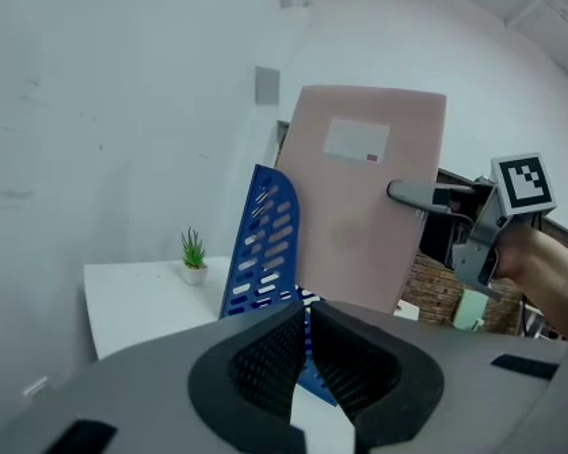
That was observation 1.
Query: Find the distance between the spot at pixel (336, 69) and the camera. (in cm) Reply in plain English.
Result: The spot at pixel (336, 69) has a depth from the camera of 101.7 cm.
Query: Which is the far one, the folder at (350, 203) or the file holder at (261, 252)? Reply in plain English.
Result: Of the folder at (350, 203) and the file holder at (261, 252), the one sitting further away is the file holder.
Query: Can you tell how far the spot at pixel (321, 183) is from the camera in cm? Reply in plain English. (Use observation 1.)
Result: The depth at the spot at pixel (321, 183) is 28.3 cm.
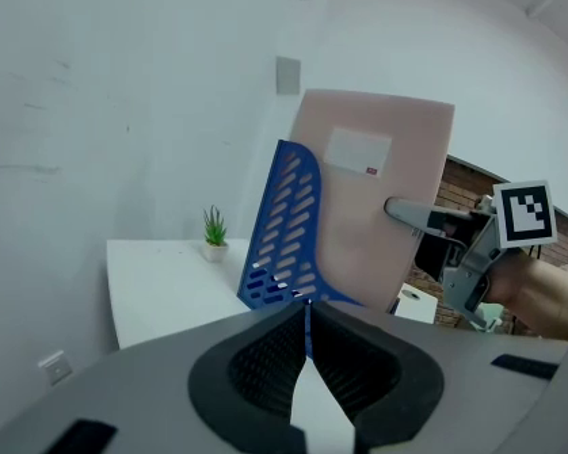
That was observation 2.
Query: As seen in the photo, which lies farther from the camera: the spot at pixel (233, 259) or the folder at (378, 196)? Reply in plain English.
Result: Of the spot at pixel (233, 259) and the folder at (378, 196), the more distant from the viewpoint is the spot at pixel (233, 259).
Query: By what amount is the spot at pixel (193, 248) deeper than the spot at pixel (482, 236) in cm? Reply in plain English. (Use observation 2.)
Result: Along the optical axis, the spot at pixel (193, 248) is offset behind the spot at pixel (482, 236) by 37.3 cm.
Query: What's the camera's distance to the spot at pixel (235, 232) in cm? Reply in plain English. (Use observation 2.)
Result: The distance between the lens and the spot at pixel (235, 232) is 125.4 cm.
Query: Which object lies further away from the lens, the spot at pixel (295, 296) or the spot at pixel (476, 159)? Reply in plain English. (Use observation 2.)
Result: In terms of distance to the camera, between the spot at pixel (295, 296) and the spot at pixel (476, 159) the larger belongs to the spot at pixel (476, 159).
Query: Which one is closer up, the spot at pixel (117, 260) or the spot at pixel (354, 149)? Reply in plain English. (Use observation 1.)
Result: Between the spot at pixel (117, 260) and the spot at pixel (354, 149), the one that comes first in depth is the spot at pixel (354, 149).
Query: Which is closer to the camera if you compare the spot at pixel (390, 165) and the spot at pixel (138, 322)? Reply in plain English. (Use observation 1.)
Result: Looking at the spot at pixel (390, 165) and the spot at pixel (138, 322), what sits nearer the lens is the spot at pixel (390, 165).
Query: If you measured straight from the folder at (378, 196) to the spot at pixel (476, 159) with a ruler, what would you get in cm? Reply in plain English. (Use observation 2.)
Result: The vector from the folder at (378, 196) to the spot at pixel (476, 159) has a length of 128.8 cm.
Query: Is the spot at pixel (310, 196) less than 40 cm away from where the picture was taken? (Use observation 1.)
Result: Yes.
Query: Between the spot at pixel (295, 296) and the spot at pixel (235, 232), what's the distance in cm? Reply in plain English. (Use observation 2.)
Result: Between the spot at pixel (295, 296) and the spot at pixel (235, 232), the distance is 99.5 cm.
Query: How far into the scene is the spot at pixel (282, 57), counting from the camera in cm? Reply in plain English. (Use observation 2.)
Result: The spot at pixel (282, 57) sits 87.9 cm from the camera.
